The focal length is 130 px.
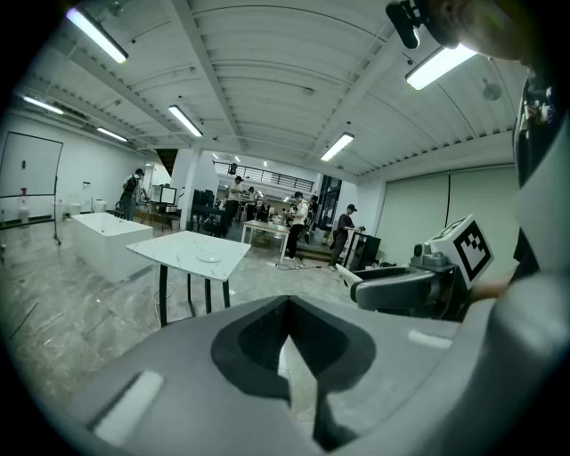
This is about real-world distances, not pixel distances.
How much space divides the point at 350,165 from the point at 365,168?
47.0 cm

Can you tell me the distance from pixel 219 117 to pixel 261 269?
10.978 ft

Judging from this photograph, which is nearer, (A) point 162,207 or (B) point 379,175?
(B) point 379,175

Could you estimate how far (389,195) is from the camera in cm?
299.4

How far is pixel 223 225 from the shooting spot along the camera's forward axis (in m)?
3.200

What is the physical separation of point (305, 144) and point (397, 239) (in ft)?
10.469

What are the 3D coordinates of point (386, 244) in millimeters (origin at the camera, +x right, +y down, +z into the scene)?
(2484, 402, 2877)

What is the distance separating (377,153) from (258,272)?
141.18 inches

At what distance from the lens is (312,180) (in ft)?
17.798

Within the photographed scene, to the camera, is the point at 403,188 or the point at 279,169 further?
the point at 279,169

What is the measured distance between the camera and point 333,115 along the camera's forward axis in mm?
1734

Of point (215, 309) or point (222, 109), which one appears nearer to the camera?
point (215, 309)

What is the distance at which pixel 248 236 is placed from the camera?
415.5 cm

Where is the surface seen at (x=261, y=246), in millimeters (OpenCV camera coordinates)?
(-717, 525, 3861)

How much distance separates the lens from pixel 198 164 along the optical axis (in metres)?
3.711

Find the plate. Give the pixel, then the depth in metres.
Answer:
(208, 258), 0.737 metres

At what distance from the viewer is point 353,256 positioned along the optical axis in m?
3.022

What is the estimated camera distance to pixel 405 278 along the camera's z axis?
11.6 cm
